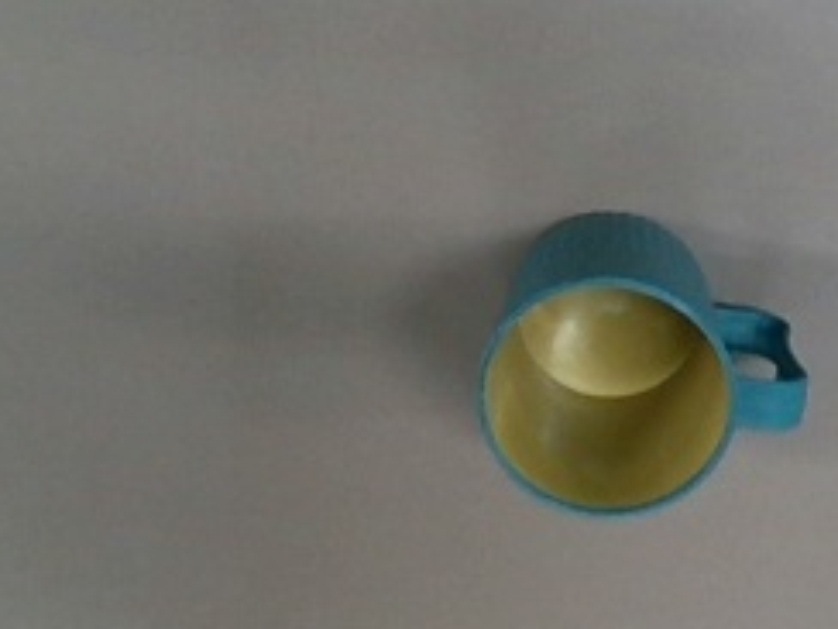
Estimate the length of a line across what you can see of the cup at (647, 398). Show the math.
True span ≈ 8.8 cm
Edges: (514, 293), (721, 457)
Span in pixels = √((721 − 514)² + (457 − 293)²) = 264 px
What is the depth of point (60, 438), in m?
0.537
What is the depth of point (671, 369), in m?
0.511
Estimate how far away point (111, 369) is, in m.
0.526
